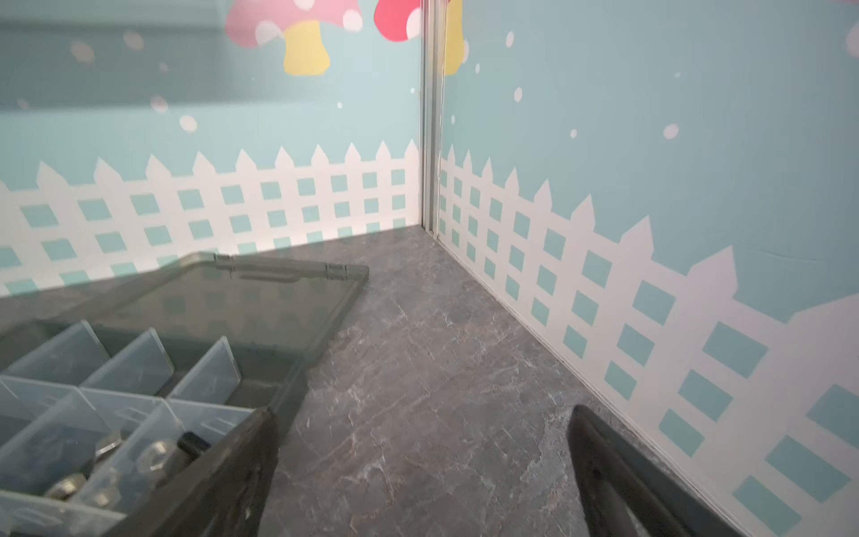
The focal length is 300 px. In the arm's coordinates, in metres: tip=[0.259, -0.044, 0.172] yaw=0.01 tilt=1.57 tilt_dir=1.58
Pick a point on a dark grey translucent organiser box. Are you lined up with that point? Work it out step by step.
Dark grey translucent organiser box: pixel (192, 347)
Going straight down, the gripper lands: below the picture
Offset right in the picture ≈ -0.218 m
Offset up in the picture ≈ 0.163 m
Picture right, in the arm's axes = (cos(yaw), sin(yaw)) = (cos(0.01), sin(0.01)) = (1.000, 0.010)
Picture up, in the arm's axes = (-sin(yaw), cos(yaw)) = (-0.010, 1.000)
Move = offset right × picture right + offset up × picture up = -0.218 × (1.000, 0.010) + 0.163 × (-0.010, 1.000) = (-0.220, 0.161) m
Goal = tip + move = (0.259, -0.044) + (-0.220, 0.161) = (0.039, 0.117) m
Distance to move = √((-0.220)² + 0.161²) = 0.273 m
Lined up (within 0.02 m)? 0.273 ≥ 0.02, so no
